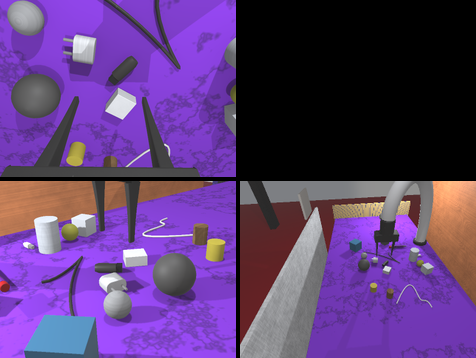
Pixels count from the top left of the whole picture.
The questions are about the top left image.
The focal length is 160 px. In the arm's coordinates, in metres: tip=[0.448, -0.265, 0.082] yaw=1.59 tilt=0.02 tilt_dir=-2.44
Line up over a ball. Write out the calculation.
Ball: pixel (35, 96)
Spot straight below the gripper: (112, 77)
Gap right in the picture ~ -0.100 m
Gap up in the picture ~ -0.006 m
Picture right, in the arm's axes = (cos(yaw), sin(yaw)) = (cos(1.59), sin(1.59)) = (-0.019, 1.000)
Picture up, in the arm's axes = (-sin(yaw), cos(yaw)) = (-1.000, -0.019)
Move = gap right * picture right + gap up * picture up = -0.100 * (-0.019, 1.000) + (-0.006) * (-1.000, -0.019) = (0.008, -0.100) m
Target = tip + move = (0.448, -0.265) + (0.008, -0.100) = (0.456, -0.365) m
Distance to move = sqrt(0.008**2 + (-0.100)**2) = 0.100 m
Lined up to begin with (within 0.02 m)? 0.100 >= 0.02, so no
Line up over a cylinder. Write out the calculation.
Cylinder: pixel (76, 153)
Spot straight below the gripper: (112, 77)
Gap right in the picture ~ -0.075 m
Gap up in the picture ~ -0.167 m
Picture right, in the arm's axes = (cos(yaw), sin(yaw)) = (cos(1.59), sin(1.59)) = (-0.019, 1.000)
Picture up, in the arm's axes = (-sin(yaw), cos(yaw)) = (-1.000, -0.019)
Move = gap right * picture right + gap up * picture up = -0.075 * (-0.019, 1.000) + (-0.167) * (-1.000, -0.019) = (0.168, -0.072) m
Target = tip + move = (0.448, -0.265) + (0.168, -0.072) = (0.616, -0.337) m
Distance to move = sqrt(0.168**2 + (-0.072)**2) = 0.183 m
Lined up to begin with (within 0.02 m)? 0.183 >= 0.02, so no
